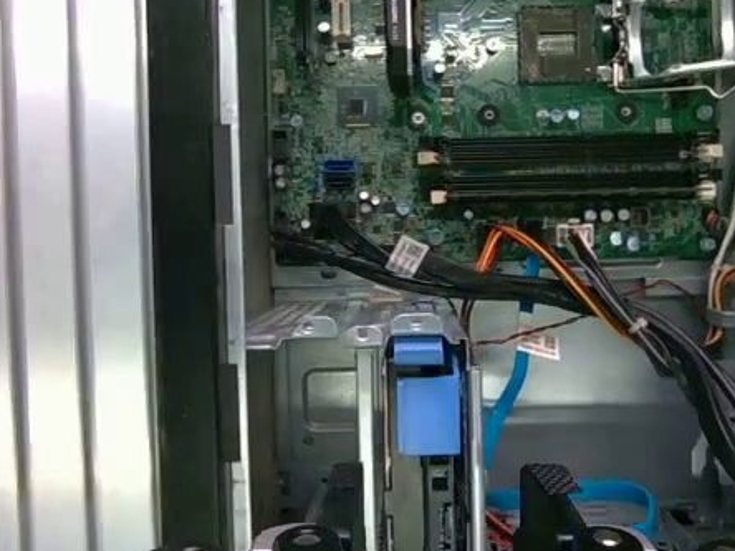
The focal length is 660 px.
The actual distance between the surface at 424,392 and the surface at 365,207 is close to 15.0 cm.
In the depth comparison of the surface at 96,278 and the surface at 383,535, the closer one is the surface at 383,535.
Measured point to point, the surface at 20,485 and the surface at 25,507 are 1.3 cm apart.
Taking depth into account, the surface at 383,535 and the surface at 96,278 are 24.6 cm apart.
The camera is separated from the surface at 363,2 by 35.2 cm.
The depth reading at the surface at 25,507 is 40.3 cm.
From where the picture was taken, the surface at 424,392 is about 22.2 cm away.
